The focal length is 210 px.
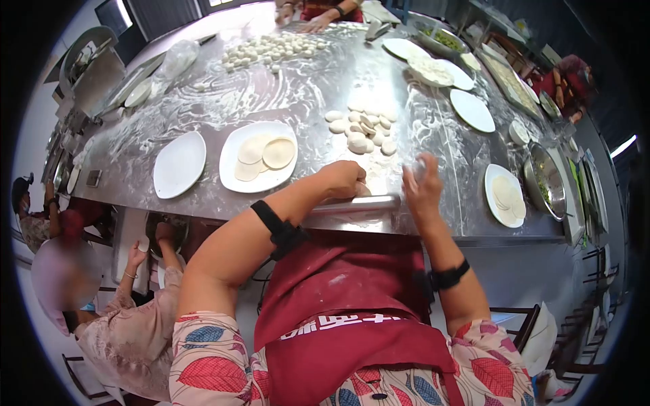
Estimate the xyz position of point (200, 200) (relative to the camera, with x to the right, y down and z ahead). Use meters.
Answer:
(-0.294, -0.021, 0.411)

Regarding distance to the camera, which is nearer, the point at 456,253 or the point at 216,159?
the point at 456,253

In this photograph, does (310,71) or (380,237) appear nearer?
(380,237)

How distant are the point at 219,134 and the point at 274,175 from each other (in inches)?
8.47

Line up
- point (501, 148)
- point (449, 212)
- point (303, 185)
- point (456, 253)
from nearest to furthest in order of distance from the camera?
point (303, 185)
point (456, 253)
point (449, 212)
point (501, 148)

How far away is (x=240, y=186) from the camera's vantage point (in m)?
0.410

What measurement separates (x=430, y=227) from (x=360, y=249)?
17.7 cm

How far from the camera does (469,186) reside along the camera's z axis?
17.48 inches

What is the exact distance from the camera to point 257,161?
42.8 cm

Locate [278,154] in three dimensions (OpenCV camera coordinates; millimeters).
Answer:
(-107, -116, 424)

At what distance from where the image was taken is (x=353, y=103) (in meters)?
0.498

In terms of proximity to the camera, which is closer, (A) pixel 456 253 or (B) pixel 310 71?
(A) pixel 456 253

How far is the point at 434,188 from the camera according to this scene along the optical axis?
0.318 meters

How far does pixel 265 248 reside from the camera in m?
0.266

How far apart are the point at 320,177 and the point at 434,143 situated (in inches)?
14.39

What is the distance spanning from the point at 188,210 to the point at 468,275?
59.5 cm

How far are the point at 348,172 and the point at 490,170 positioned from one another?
0.437 metres

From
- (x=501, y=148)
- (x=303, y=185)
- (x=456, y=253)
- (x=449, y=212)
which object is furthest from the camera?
(x=501, y=148)

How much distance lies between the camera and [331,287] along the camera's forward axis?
367 mm

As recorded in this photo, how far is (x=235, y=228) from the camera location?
0.243 m

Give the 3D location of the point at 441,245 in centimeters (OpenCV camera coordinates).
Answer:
(19.5, 6.2, 31.6)

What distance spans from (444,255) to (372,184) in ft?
0.677

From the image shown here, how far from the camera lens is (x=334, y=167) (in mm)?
317
